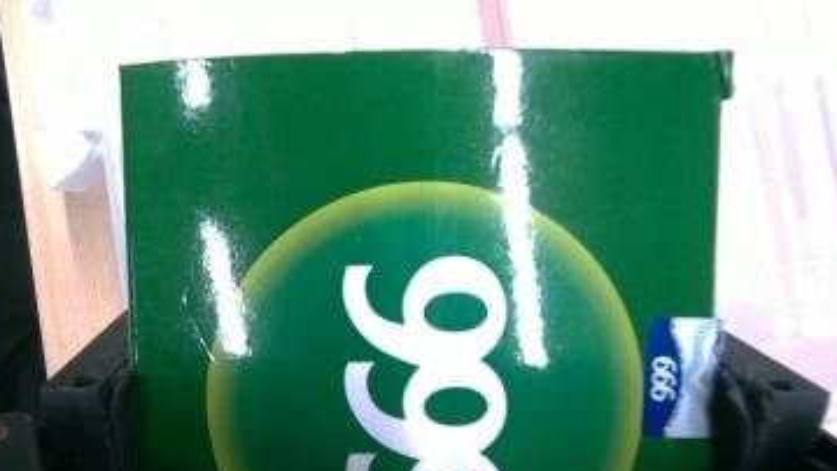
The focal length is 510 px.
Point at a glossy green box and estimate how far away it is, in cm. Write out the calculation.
Position in the image: (420, 218)
Edges: (131, 303), (712, 303)
Size in pixels = 712 - 131 = 581 px
Actual size: about 7.7 cm
Distance from the camera = focal length * actual size / size in pixels = 510 * 7.7 / 581 = 6.8 cm
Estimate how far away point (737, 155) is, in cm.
28.5
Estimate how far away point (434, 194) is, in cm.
6.3
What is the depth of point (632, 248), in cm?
6.5
